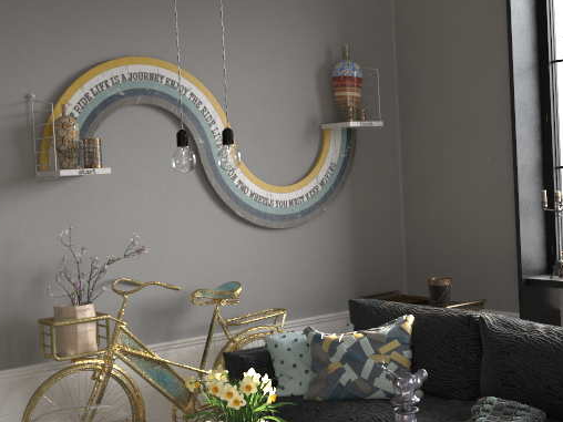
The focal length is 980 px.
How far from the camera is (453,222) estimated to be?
18.9ft

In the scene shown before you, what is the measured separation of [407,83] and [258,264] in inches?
59.1

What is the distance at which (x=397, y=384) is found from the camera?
2651 millimetres

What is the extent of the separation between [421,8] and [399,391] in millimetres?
3661

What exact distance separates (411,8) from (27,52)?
239 centimetres

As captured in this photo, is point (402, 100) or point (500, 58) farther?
point (402, 100)

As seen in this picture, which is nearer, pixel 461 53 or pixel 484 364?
pixel 484 364

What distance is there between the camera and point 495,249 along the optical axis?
5.51 meters

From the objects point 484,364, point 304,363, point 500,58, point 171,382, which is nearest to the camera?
point 484,364

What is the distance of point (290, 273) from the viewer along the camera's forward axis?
563cm

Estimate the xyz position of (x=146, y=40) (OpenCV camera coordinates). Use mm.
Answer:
(-689, -877, 5078)

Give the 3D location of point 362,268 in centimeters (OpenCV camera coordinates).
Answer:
(50, 35, 594)

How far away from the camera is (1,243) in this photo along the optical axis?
4.65 m

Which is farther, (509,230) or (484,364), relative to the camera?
(509,230)

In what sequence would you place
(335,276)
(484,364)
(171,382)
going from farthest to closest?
(335,276) → (171,382) → (484,364)

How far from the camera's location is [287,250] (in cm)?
561

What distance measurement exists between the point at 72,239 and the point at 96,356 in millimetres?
588

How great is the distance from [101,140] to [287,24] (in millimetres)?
1347

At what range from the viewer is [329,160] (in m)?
5.74

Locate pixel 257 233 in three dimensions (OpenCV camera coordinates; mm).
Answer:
(-131, 123, 5489)

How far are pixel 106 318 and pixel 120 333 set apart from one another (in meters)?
0.16

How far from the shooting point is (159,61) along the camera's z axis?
5.08m

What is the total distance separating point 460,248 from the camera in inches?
226
